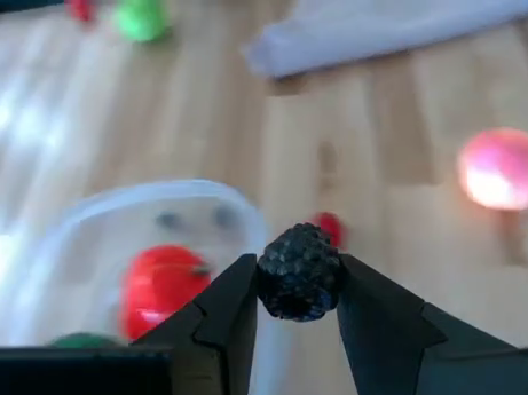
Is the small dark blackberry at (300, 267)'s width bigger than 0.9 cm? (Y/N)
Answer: Y
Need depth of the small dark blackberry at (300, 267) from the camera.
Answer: Maybe 9.5 cm.
